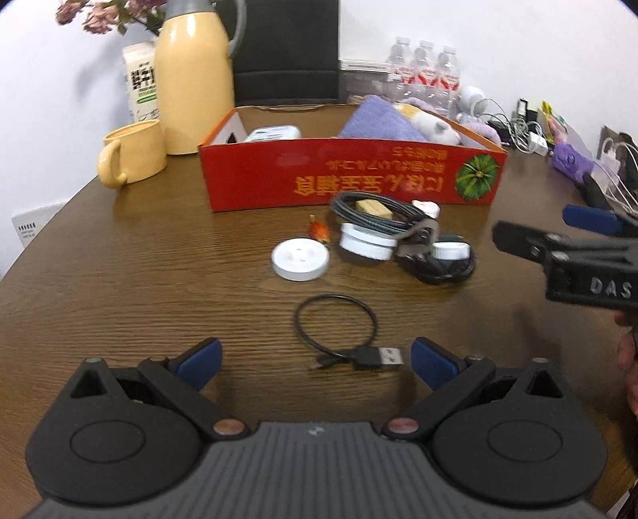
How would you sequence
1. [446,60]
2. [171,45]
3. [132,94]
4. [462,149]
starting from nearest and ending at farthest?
[462,149]
[171,45]
[132,94]
[446,60]

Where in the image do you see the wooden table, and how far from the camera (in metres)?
[120,280], 0.204 metres

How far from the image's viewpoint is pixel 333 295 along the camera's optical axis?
19.3 centimetres

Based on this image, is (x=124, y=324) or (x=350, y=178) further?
(x=350, y=178)

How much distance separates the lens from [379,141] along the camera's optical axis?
248 mm

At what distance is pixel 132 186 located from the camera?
35.2 centimetres

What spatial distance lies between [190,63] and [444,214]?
1.369ft

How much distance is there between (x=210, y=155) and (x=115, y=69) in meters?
0.63

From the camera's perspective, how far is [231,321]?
0.18 m

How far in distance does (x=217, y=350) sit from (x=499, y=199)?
1.198 ft

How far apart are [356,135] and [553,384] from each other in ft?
1.14

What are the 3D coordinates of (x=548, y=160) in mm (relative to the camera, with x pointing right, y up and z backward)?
(589, 270, -553)

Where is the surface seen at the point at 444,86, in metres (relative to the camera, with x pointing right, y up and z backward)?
(0.303, 0.430, -0.570)

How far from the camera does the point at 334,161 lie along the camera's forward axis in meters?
0.26

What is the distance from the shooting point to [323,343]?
0.17m

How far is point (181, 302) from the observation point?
0.617 feet

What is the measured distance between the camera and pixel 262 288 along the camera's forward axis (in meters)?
0.20

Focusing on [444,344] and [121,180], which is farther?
[121,180]
